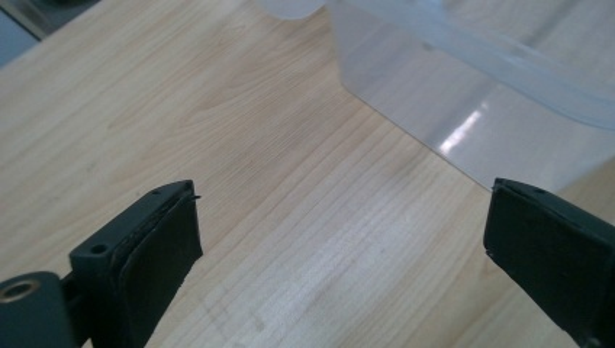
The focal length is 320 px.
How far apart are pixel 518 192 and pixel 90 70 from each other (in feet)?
1.248

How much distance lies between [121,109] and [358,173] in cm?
22.5

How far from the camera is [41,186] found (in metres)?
0.265

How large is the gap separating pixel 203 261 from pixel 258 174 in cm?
7.1

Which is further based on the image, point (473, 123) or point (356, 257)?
point (473, 123)

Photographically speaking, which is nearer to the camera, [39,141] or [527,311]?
[527,311]

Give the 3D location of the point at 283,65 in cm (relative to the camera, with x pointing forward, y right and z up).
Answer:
(27.3, -2.1, 9.4)

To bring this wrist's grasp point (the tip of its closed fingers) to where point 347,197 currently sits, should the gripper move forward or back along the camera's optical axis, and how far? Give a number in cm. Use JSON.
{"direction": "forward", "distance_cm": 10.0}

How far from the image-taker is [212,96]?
273mm

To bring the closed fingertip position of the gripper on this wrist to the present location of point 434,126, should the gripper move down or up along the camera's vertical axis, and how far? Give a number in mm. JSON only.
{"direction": "up", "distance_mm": 41}

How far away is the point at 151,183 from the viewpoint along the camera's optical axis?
248 mm

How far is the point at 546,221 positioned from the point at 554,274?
12mm

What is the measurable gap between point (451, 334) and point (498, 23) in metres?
0.234

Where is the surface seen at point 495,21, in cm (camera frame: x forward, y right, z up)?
(25.2, 15.1, 12.4)

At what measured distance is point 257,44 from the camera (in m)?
0.290

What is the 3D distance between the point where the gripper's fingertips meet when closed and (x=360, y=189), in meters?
0.104

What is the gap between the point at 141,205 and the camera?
7.6 cm

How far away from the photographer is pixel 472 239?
189 mm

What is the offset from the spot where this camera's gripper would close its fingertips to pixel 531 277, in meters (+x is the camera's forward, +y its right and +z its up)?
(-0.035, 0.046, -0.018)

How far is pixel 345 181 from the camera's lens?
0.219 metres

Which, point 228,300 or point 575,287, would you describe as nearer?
point 575,287

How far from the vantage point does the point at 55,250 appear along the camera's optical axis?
23.8cm

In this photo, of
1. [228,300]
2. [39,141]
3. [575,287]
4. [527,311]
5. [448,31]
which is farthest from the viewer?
[39,141]

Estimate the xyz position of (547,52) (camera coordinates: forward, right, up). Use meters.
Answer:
(0.230, 0.177, 0.090)

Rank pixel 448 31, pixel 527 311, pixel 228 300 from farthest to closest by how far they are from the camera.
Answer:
1. pixel 448 31
2. pixel 228 300
3. pixel 527 311

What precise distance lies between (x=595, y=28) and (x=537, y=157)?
0.394ft

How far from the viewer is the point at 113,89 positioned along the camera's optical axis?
300 mm
